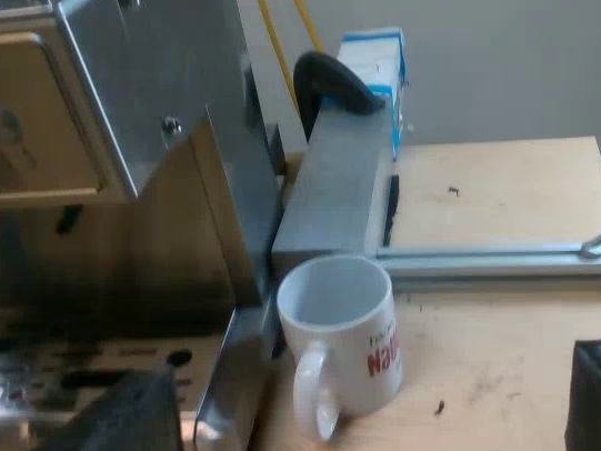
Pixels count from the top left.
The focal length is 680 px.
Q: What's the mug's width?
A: 3.0 in.
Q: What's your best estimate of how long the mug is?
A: 4.7 in.
